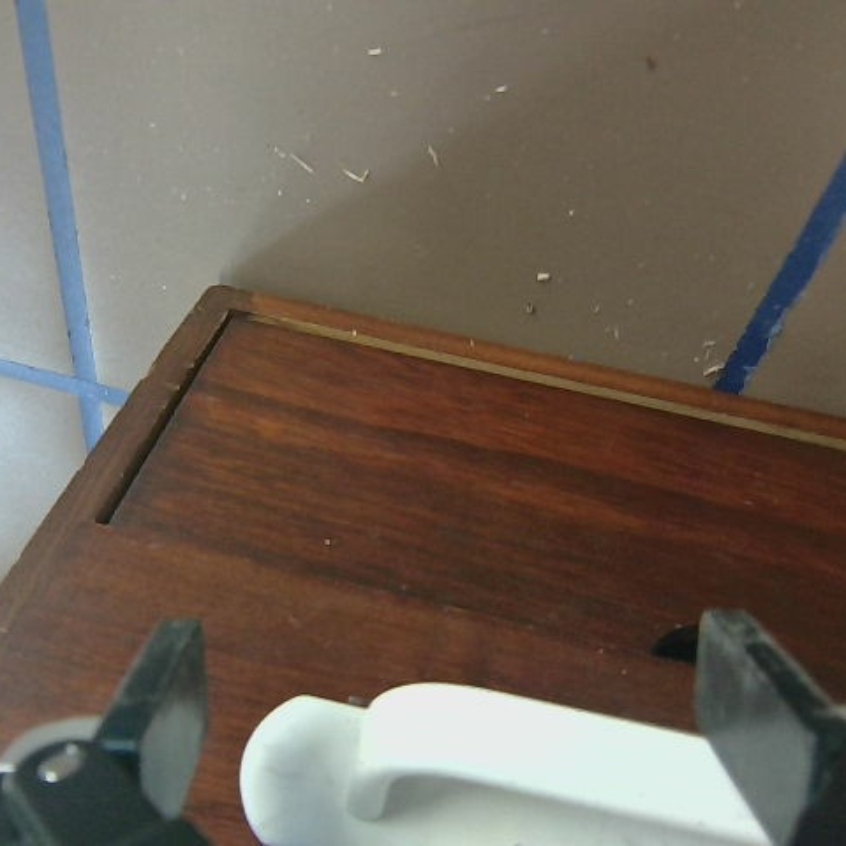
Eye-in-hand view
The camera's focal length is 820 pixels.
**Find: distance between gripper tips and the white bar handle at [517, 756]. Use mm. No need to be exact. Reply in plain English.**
Straight-line range from the fingertips to the white bar handle at [517, 756]: 50 millimeters.

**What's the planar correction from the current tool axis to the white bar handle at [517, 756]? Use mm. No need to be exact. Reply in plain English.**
To line the gripper up with the white bar handle at [517, 756] in its own frame, it should move 17 millimeters to the right and 43 millimeters down.

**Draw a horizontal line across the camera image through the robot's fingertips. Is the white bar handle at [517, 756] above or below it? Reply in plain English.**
The white bar handle at [517, 756] appears below the robot's fingertips in the camera image.

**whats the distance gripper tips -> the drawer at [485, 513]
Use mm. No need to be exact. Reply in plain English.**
The drawer at [485, 513] is located 75 millimeters from the end effector's fingertips.

